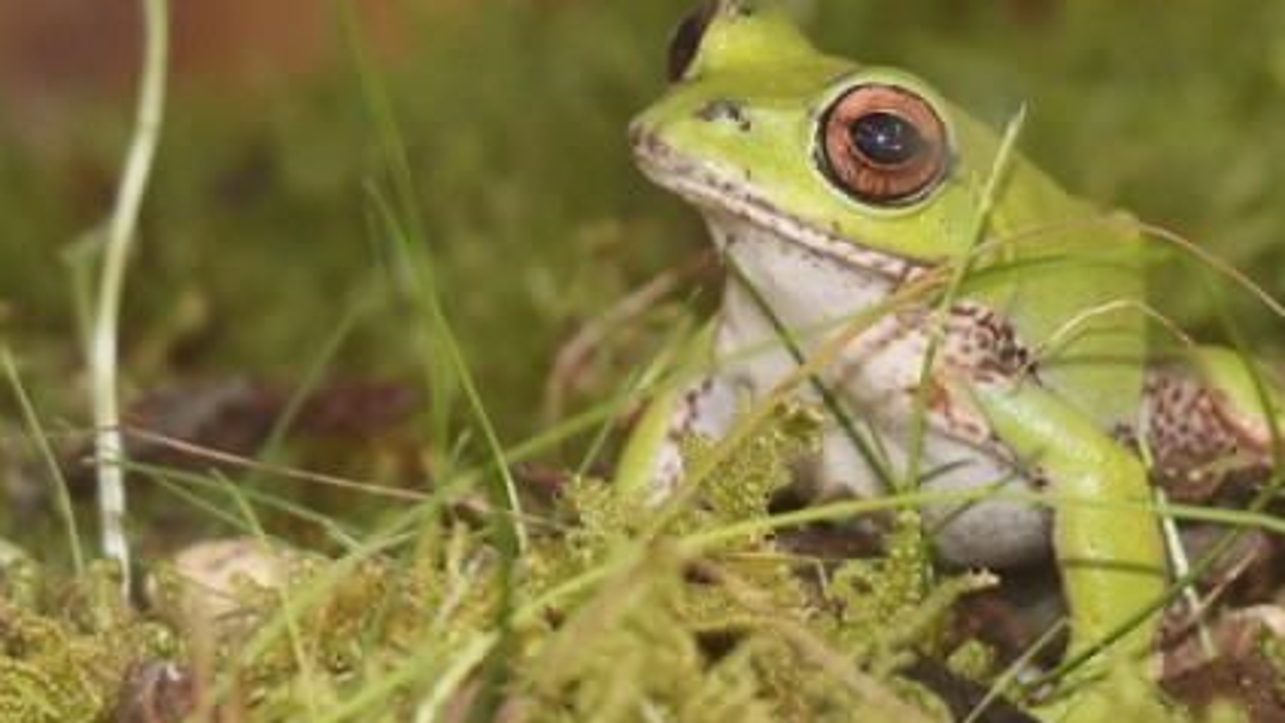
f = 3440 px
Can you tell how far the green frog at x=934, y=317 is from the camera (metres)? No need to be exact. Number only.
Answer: 0.21
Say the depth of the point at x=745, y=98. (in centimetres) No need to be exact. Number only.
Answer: 21
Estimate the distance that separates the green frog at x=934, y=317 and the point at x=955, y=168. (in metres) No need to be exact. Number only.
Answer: 0.01
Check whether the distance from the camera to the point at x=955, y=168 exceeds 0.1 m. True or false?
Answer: true
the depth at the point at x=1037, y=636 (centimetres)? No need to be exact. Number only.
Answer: 21
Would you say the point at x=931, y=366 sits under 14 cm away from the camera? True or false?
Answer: false
